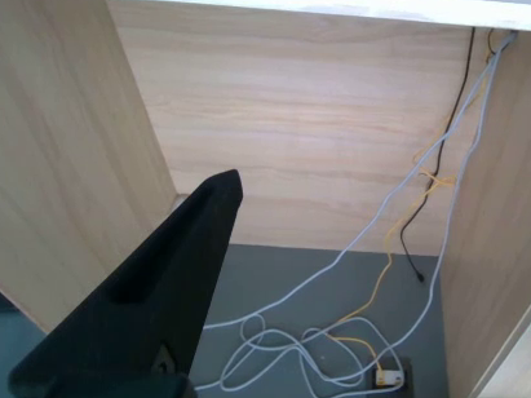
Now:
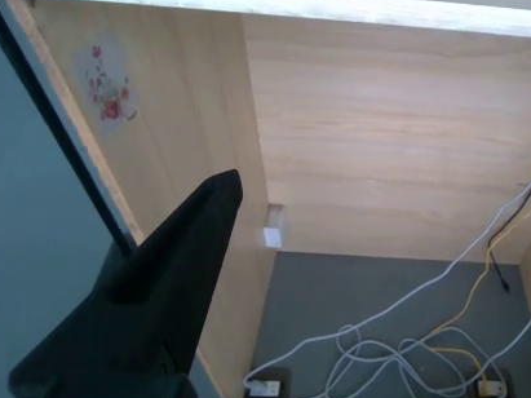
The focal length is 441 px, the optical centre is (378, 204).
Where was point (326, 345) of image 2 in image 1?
[229, 333]
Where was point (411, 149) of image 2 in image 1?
[303, 137]
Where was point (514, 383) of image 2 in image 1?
[414, 372]
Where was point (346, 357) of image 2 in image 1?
[247, 345]
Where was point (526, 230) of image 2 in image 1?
[436, 221]
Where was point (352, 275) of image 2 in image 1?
[267, 265]
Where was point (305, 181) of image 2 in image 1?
[208, 169]
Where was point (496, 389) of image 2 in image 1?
[394, 378]
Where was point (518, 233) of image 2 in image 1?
[429, 224]
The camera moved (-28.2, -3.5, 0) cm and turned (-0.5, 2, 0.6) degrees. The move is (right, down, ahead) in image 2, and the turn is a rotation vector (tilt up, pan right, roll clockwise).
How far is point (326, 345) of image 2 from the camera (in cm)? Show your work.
In image 1: (229, 333)
Lens distortion: small
Without the rotation = (229, 333) rotated by (0.5, -2, -0.6) degrees = (213, 332)
Disparity in x = 213 − 326 = -113 px
Pixels from centre = 213 − 378 = -165 px
Depth = (focal length × move right − pixels from centre × move ahead) ÷ disparity = (441 × (-28.2) − (-165) × 0) ÷ (-113) = (-12436.2 − 0) ÷ (-113) = -12436.2 ÷ (-113) = 110.1 cm
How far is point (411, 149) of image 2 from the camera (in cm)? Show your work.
In image 1: (303, 137)
Lens distortion: small
Without the rotation = (303, 137) rotated by (0.5, -2, -0.6) degrees = (286, 133)
Disparity in x = 286 − 411 = -125 px
Pixels from centre = 286 − 378 = -92 px
Depth = (focal length × move right − pixels from centre × move ahead) ÷ disparity = (441 × (-28.2) − (-92) × 0) ÷ (-125) = (-12436.2 − 0) ÷ (-125) = -12436.2 ÷ (-125) = 99.5 cm
